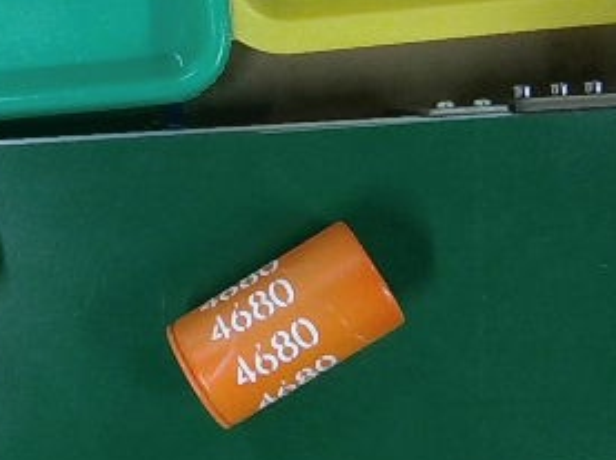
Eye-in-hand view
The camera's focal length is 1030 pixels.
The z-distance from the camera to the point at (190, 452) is 0.43 meters.
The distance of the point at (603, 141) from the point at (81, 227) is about 0.21 meters.
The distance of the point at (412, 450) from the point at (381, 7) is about 0.19 meters.
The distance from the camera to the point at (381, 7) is 0.46 meters.
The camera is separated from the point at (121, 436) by 0.43 meters.
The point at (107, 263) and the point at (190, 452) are 0.09 meters apart.
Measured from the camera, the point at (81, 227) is 0.41 meters away.
